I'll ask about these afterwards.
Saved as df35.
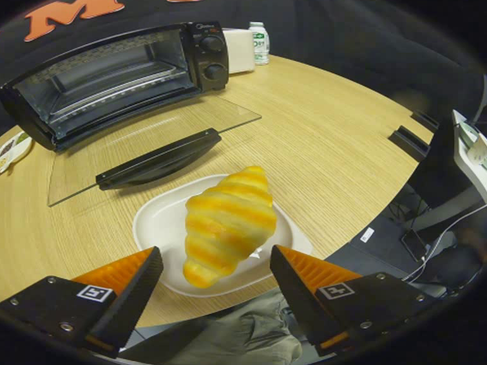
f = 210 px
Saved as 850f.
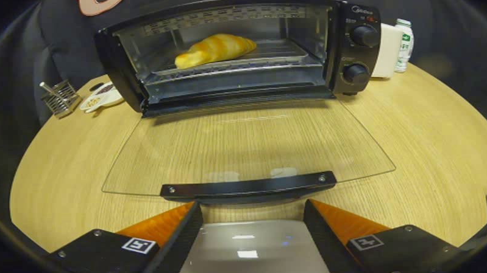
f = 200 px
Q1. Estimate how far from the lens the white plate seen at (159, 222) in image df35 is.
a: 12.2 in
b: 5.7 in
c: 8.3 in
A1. c

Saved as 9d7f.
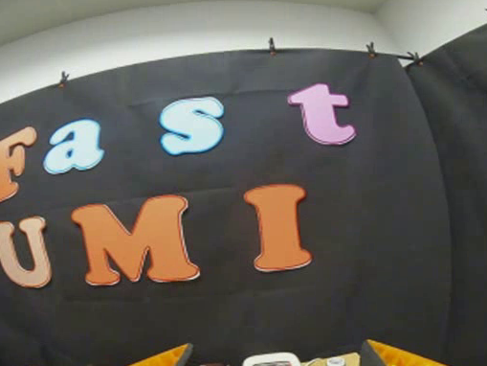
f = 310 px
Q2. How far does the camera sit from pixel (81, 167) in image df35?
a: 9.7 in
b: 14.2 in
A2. a

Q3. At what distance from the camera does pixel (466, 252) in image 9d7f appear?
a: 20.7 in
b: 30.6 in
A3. b

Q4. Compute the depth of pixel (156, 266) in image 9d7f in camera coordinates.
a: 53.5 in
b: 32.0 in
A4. b

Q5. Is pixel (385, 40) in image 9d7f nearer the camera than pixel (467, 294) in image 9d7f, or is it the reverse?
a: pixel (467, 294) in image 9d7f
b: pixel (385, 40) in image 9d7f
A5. a

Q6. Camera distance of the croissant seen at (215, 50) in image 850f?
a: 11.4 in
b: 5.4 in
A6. a

